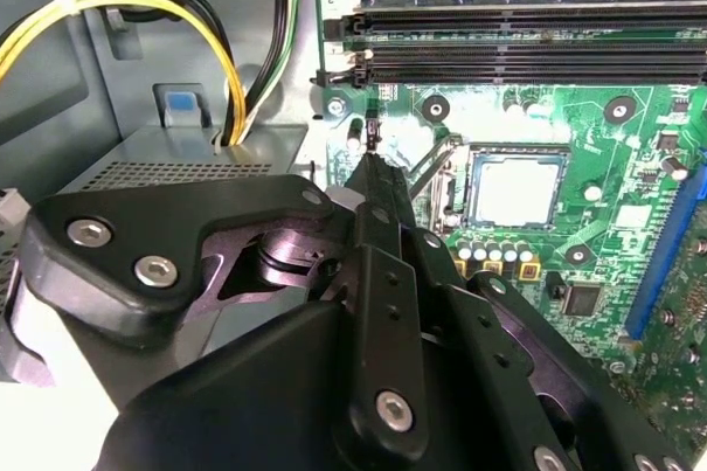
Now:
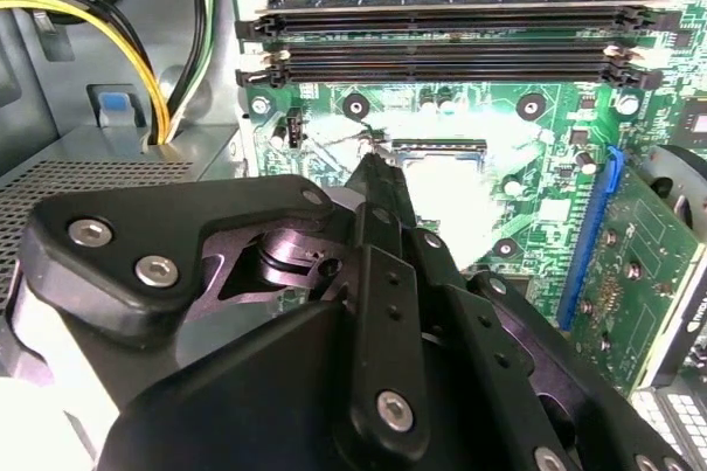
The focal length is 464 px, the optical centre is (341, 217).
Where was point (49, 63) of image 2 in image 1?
[116, 62]
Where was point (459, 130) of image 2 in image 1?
[541, 133]
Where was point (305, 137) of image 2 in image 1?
[380, 139]
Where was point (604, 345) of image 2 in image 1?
[693, 357]
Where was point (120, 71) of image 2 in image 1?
[189, 70]
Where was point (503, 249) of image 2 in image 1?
[575, 256]
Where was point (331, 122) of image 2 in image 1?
[407, 124]
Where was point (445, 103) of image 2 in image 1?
[532, 106]
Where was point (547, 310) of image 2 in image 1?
[615, 318]
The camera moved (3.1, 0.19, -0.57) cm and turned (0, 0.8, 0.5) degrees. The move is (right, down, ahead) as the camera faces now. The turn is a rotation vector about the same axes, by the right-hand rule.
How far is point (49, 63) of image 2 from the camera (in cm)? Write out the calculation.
Match in image 1: (116, 62)
Lens distortion: small
Corrected for the turn = (116, 62) rotated by (0, -0.8, -0.5) degrees = (107, 63)
Disparity in x = 107 − 49 = 58 px
Pixels from centre = 107 − 341 = -234 px
Depth = (focal length × move right − pixels from centre × move ahead) / disparity = (464 × 3.1 − (-234) × (-0.57)) / 58 = (1438.4 − 133.38) / 58 = 1305.02 / 58 = 22.5 cm
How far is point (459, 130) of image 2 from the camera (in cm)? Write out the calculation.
Match in image 1: (541, 133)
Lens distortion: small
Corrected for the turn = (541, 133) rotated by (0, -0.8, -0.5) degrees = (533, 132)
Disparity in x = 533 − 459 = 74 px
Pixels from centre = 533 − 341 = 192 px
Depth = (focal length × move right − pixels from centre × move ahead) / disparity = (464 × 3.1 − 192 × (-0.57)) / 74 = (1438.4 − (-109.44)) / 74 = 1547.84 / 74 = 20.9 cm
